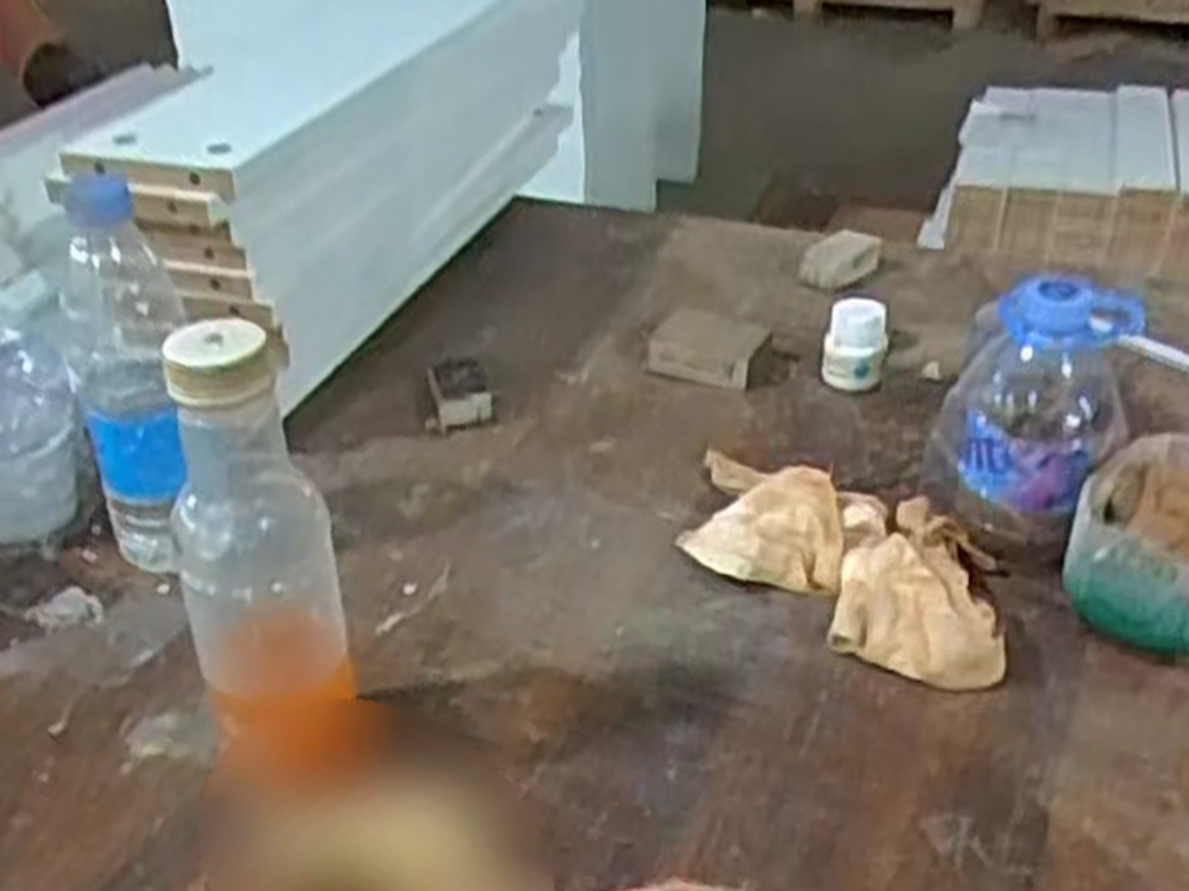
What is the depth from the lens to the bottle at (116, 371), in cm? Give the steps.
Edge pixels: (124, 181), (124, 558)
True size across the line of sight ≈ 19.3 cm
Apparent size = 558 - 181 = 377 px
Focal length ≈ 1330 px
Distance = focal length · true size / apparent size = 1330 · 19.3 / 377 = 68.1 cm
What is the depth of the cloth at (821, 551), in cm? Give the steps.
Edge pixels: (677, 535), (1007, 646)
True size across the line of sight ≈ 18.0 cm
Apparent size = √((1007 - 677)² + (646 - 535)²) = 348 px
Distance = focal length · true size / apparent size = 1330 · 18.0 / 348 = 68.8 cm
